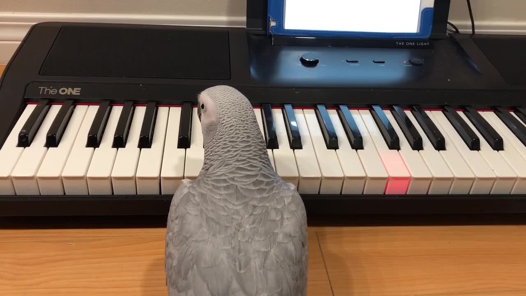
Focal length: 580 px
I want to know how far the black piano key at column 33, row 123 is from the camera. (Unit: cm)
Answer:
Close to 62 centimetres.
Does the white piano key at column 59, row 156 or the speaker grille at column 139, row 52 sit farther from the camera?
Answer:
Farther: the speaker grille
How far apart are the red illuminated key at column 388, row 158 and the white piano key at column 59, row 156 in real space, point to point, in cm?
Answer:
Roughly 34 centimetres.
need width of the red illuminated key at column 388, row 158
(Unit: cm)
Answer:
Looks like 2 centimetres.
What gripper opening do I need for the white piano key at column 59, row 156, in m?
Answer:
Just about 0.02 metres.
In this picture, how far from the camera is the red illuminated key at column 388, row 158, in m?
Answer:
Around 0.62 metres.
